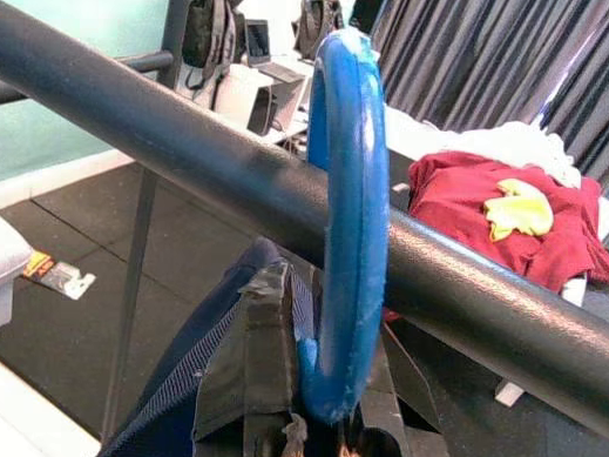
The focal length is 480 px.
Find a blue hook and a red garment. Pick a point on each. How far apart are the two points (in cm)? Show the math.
Blue hook: pixel (346, 119), depth ≈ 5.9 cm
Red garment: pixel (453, 183), depth ≈ 134.3 cm
Offset across the image ≈ 57.4 cm
Depth offset = 134.3 - 5.9 = 128.4 cm
Distance = sqrt(offset across the image^2 + depth offset^2) = sqrt(57.4^2 + 128.4^2) = 140.6 cm
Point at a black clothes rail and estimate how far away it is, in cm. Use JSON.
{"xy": [562, 354], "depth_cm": 9.3}
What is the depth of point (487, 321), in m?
0.10
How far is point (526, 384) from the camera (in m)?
0.10
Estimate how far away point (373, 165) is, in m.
0.06
